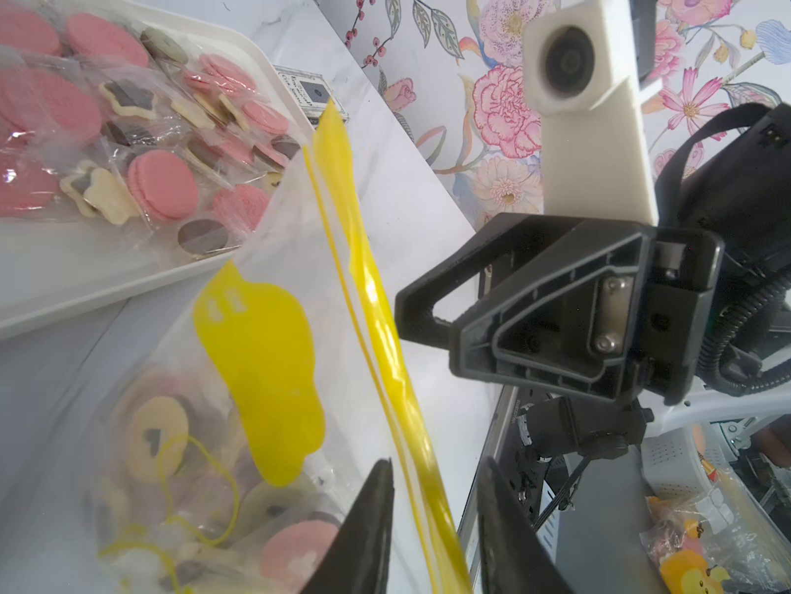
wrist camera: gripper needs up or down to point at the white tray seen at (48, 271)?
up

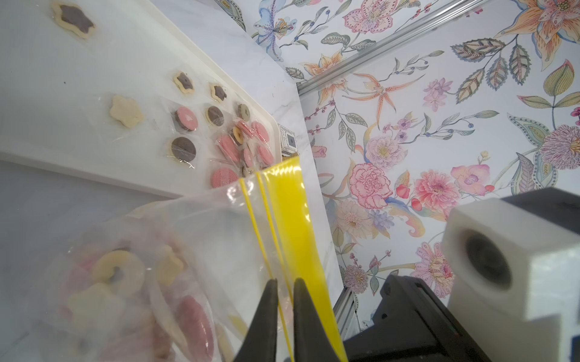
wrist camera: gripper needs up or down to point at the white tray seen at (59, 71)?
up

